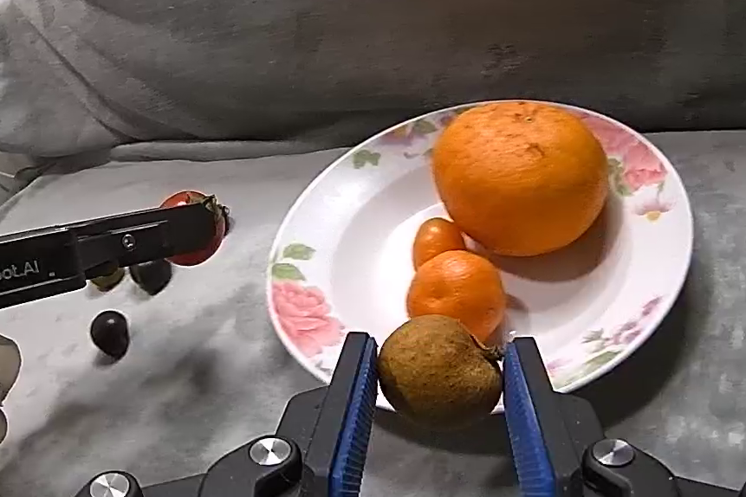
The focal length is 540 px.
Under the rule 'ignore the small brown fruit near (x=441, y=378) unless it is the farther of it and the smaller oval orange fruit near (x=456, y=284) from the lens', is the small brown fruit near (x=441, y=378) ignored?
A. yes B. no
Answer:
A
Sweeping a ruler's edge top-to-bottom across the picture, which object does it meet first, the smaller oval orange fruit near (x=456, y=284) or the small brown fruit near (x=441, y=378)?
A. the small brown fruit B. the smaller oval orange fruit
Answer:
B
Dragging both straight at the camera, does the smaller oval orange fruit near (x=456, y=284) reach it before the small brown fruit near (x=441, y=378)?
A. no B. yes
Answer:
A
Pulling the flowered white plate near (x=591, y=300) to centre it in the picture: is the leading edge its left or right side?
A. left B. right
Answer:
A
